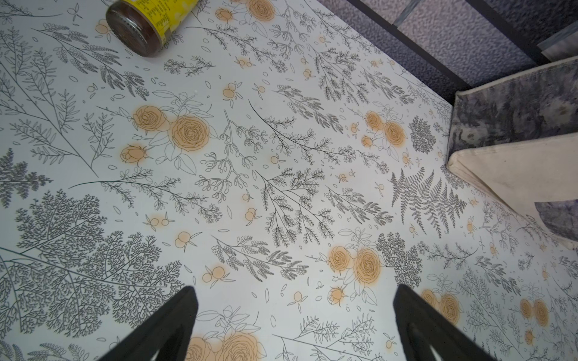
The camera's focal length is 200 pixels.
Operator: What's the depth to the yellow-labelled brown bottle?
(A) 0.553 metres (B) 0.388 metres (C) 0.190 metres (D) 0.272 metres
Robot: C
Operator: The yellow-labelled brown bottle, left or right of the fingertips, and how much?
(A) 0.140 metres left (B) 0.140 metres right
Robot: A
